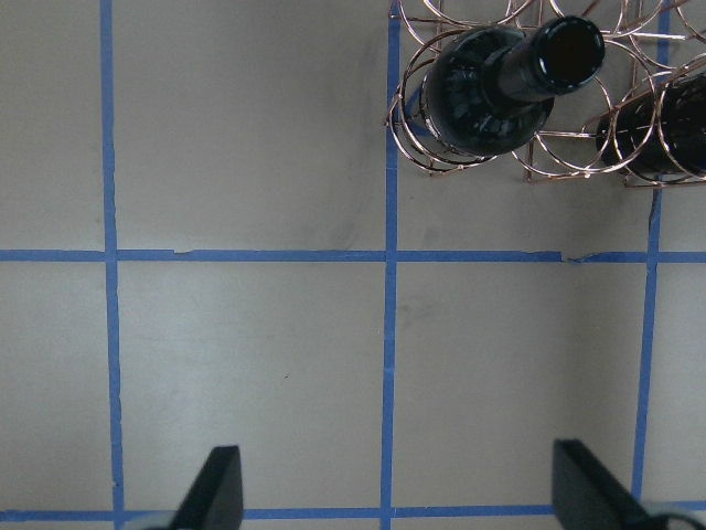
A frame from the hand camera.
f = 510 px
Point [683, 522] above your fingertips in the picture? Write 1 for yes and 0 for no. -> 0.
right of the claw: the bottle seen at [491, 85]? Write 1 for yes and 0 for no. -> 1
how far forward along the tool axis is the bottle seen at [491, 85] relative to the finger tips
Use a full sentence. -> Moving straight along its axis, the tool tip reaches the level of the bottle seen at [491, 85] after 9.6 centimeters.
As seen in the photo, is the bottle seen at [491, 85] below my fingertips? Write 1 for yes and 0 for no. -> 0.
